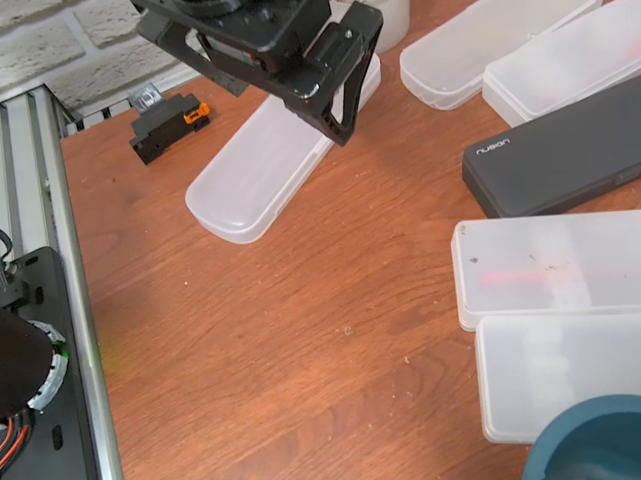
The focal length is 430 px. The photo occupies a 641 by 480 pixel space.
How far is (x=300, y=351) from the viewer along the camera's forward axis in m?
0.296

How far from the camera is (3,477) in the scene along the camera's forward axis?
0.916 ft

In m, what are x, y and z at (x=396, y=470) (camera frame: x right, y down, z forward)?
(0.046, 0.130, 0.244)

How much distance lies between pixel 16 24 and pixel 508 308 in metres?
0.508

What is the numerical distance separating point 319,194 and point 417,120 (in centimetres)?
11.1

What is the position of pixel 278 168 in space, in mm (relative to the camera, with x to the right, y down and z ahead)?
(-33, -53, 367)

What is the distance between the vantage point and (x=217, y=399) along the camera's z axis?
0.291 m

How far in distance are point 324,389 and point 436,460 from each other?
0.082 meters

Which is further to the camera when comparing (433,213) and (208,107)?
(208,107)

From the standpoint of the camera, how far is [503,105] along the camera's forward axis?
1.188 ft

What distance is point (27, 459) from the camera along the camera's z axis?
282 mm

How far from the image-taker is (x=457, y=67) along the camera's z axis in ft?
1.308

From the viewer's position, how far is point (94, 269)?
1.211 feet

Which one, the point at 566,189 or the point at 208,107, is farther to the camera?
the point at 208,107

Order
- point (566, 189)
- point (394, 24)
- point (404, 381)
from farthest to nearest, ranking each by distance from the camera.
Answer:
1. point (394, 24)
2. point (566, 189)
3. point (404, 381)

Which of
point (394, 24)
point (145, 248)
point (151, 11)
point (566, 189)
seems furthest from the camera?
point (394, 24)

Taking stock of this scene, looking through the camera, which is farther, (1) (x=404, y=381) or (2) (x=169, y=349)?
(2) (x=169, y=349)

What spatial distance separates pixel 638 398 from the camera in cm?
17.2

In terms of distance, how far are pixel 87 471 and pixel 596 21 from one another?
0.519 metres

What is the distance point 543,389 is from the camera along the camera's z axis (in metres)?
0.231

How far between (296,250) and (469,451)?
7.23 inches

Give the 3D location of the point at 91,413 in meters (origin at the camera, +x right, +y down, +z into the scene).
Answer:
(-0.153, 0.111, 0.298)

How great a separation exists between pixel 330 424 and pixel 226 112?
11.66 inches
